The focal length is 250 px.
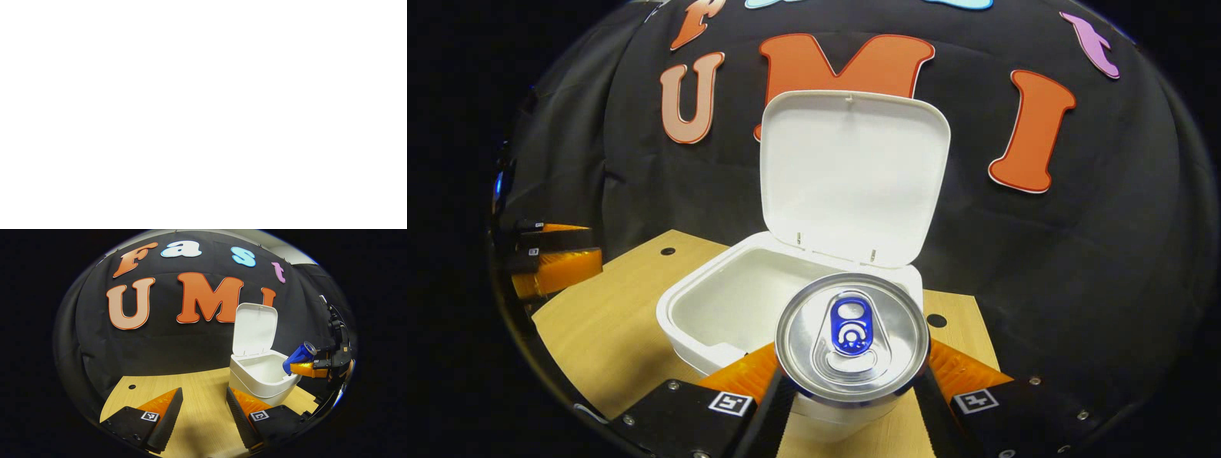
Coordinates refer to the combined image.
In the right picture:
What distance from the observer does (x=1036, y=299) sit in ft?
1.324

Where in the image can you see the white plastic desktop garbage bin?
(703, 342)

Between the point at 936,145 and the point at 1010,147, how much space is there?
0.291 meters

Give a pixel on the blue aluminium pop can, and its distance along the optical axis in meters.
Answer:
(852, 336), 0.096 meters

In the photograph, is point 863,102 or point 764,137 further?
point 764,137

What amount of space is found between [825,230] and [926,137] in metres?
0.143

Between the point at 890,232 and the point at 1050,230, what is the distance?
0.434m

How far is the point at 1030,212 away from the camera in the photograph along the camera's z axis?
0.349 metres

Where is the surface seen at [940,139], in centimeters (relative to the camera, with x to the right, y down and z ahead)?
(10.1, -8.4, 17.1)

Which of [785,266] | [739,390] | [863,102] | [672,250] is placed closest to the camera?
[739,390]

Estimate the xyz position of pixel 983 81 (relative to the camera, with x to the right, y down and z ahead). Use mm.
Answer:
(274, -293, 272)

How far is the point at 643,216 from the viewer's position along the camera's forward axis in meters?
0.716

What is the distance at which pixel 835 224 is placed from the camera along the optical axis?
0.824 ft

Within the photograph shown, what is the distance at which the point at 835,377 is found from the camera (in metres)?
0.087

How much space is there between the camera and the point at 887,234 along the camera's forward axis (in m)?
0.231

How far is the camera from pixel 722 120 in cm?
49.9

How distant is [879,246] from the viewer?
241 mm

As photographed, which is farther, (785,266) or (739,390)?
(785,266)

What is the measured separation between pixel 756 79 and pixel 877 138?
394mm
